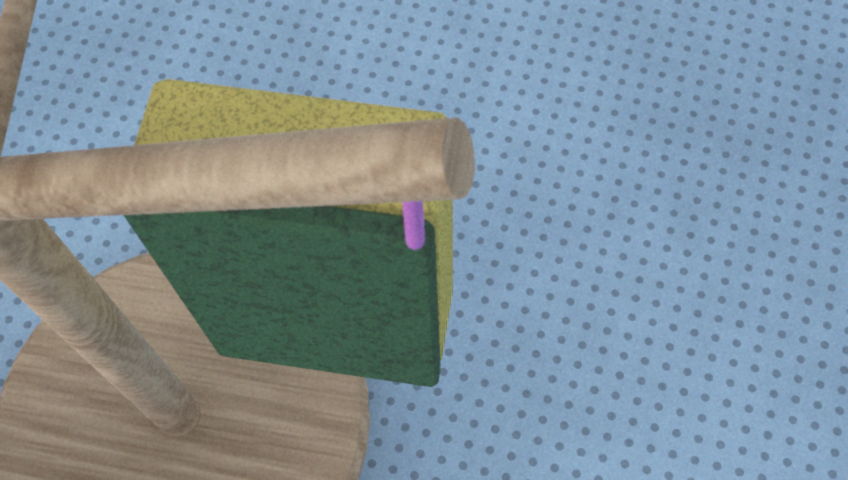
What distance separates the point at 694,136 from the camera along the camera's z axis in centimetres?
43.7

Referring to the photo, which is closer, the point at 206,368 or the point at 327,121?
the point at 327,121

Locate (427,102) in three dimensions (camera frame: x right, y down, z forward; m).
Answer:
(0.002, -0.061, 0.447)

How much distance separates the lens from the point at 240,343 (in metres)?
0.27

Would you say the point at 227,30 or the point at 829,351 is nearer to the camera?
the point at 829,351

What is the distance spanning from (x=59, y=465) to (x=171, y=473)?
4.2 centimetres

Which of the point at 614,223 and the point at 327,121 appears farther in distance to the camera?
the point at 614,223

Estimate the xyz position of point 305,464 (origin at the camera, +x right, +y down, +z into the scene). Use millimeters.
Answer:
(-43, 82, 367)

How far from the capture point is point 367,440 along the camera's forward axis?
379 mm

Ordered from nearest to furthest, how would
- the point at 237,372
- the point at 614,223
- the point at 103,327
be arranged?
the point at 103,327 → the point at 237,372 → the point at 614,223

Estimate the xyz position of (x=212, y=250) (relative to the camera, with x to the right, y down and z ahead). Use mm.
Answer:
(-44, 2, 210)

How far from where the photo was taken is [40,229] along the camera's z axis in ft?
0.74

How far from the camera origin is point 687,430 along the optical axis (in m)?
0.38

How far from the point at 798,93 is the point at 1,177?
1.168 feet

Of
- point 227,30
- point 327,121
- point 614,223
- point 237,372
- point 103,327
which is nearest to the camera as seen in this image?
point 327,121

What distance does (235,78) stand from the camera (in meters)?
0.45

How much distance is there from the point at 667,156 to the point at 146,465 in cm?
24.7

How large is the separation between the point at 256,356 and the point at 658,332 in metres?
0.19

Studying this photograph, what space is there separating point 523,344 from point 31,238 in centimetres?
22.1

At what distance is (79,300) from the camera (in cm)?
25.4

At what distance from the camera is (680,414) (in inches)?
15.21

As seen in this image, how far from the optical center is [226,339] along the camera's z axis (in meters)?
0.27

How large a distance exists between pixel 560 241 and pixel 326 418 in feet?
0.40
